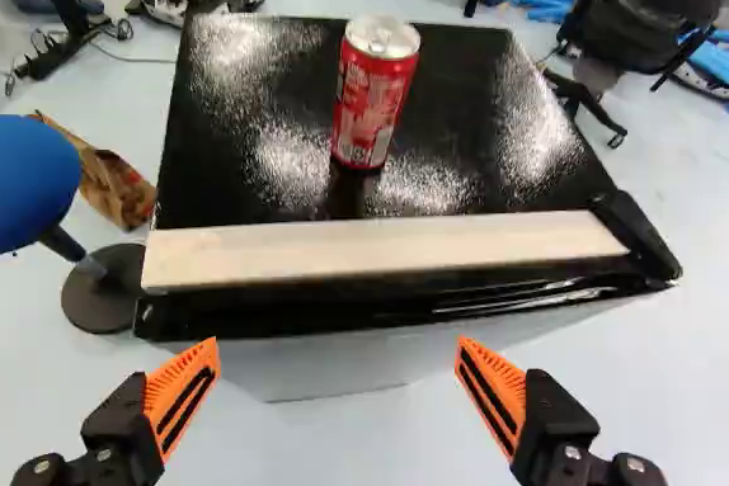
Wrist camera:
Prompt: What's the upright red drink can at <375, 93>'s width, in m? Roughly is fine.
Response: Approximately 0.06 meters.

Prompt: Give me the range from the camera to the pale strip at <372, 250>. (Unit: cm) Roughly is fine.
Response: Its depth is about 26 centimeters.

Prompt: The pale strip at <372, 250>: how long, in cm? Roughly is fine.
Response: About 42 centimeters.

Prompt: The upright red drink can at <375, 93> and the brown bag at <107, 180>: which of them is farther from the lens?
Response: The brown bag.

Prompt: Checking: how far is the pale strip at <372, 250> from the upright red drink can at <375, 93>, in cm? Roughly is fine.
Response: Straight line: 12 centimeters.

